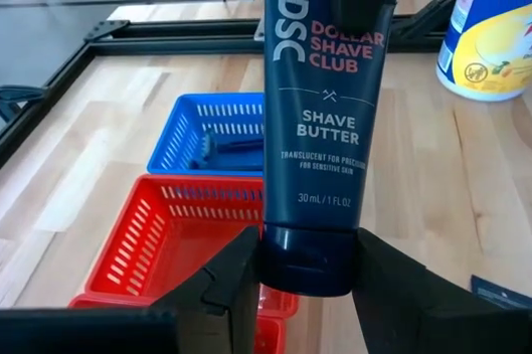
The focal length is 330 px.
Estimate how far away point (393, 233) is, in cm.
31.1
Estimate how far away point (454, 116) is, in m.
0.403
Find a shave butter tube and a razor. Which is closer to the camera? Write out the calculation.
Shave butter tube: at (316, 151), depth ≈ 8.8 cm
Razor: at (230, 149), depth ≈ 38.8 cm
Depths: 8.8 < 38.8
Closer to the camera: shave butter tube
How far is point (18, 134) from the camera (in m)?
0.436
